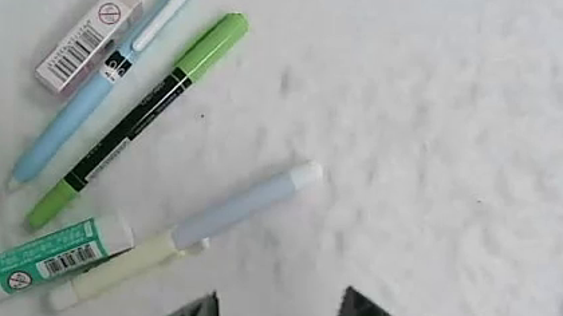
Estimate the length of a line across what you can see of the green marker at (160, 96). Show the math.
True span: about 14.3 cm
Endpoints: (30, 227), (243, 15)
Span in the image = sqrt((243 - 30)^2 + (227 - 15)^2) = 301 px
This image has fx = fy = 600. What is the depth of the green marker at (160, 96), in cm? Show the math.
Depth = focal length * true span / span in the image = 600 * 14.3 / 301 = 28.5 cm
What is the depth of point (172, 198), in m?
0.29
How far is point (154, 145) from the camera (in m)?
0.30
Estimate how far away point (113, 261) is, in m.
0.28
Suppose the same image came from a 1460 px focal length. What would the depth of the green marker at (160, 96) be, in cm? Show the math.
Depth = focal length * true span / span in the image = 1460 * 14.3 / 301 = 69.4 cm
